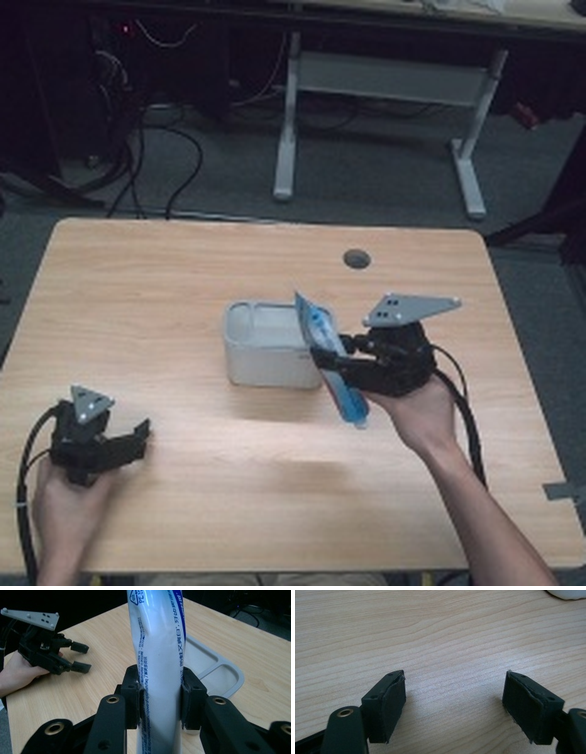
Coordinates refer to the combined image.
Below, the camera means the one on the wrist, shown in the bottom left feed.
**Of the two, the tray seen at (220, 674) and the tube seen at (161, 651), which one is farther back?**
the tray

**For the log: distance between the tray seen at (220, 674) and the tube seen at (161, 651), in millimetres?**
about 156 millimetres

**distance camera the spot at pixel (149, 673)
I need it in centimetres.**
about 8.0 centimetres

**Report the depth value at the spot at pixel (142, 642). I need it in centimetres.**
about 8.0 centimetres

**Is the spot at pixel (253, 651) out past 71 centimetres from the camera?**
no

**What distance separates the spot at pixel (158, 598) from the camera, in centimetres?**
about 7.6 centimetres

